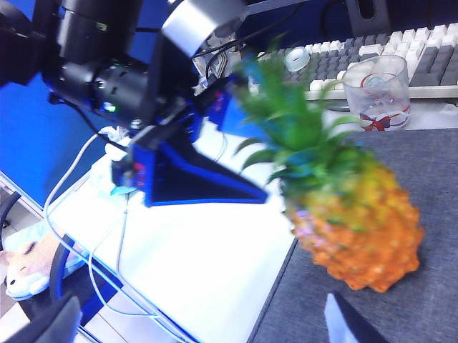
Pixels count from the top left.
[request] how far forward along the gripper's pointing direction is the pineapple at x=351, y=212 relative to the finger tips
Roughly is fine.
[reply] 12 centimetres
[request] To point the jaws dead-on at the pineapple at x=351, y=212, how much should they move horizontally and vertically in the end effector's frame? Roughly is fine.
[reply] Right: 9 centimetres, then down: 6 centimetres
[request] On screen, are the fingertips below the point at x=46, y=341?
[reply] No
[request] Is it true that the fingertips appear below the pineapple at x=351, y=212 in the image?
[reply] Yes
